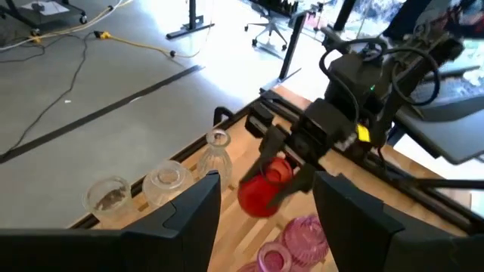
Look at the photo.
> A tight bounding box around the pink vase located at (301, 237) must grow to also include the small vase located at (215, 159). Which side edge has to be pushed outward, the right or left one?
Left.
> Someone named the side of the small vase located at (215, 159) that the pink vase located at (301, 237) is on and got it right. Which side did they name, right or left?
Right.
